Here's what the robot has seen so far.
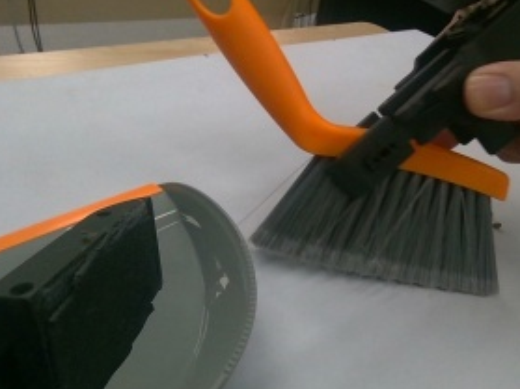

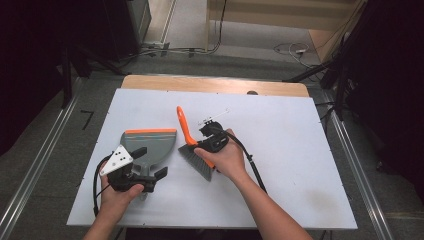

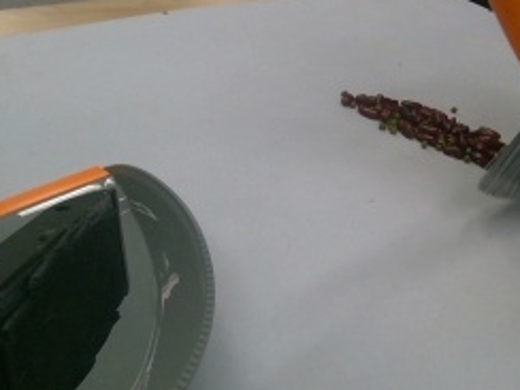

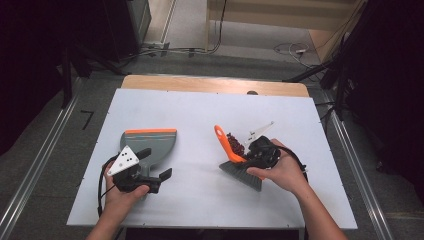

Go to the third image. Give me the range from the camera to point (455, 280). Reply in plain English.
The range from the camera to point (455, 280) is 8.7 inches.

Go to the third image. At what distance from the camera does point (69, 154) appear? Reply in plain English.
The estimated depth of point (69, 154) from the camera is 10.5 inches.

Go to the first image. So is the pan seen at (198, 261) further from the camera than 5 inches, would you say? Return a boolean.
True

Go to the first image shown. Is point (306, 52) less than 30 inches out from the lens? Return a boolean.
True

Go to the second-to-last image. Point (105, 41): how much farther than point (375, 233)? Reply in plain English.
Point (105, 41) is more remote from the camera than point (375, 233) by 5.5 inches.

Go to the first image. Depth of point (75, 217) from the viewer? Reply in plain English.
Seen from the camera, point (75, 217) lies at a depth of 9.5 inches.

